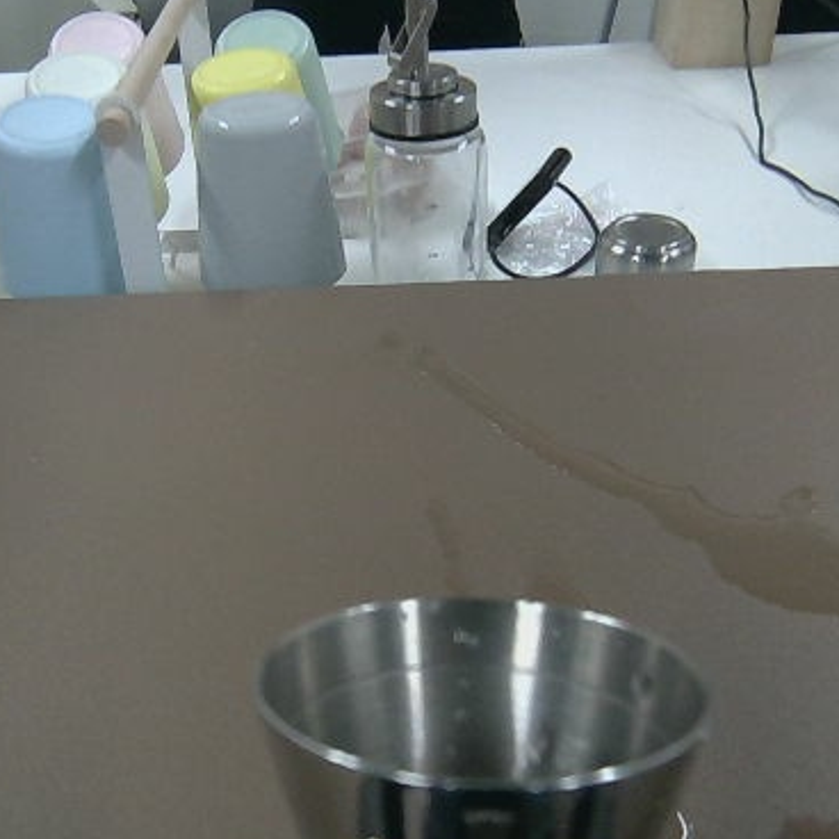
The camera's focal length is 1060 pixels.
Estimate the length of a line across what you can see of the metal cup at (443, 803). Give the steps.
Real span ≈ 6.7 cm
Opposite edges: (290, 803), (678, 803)
Span in pixels = 678 - 290 = 388 px
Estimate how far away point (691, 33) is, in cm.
98.2
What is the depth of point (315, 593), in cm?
32.1
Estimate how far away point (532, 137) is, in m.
0.880
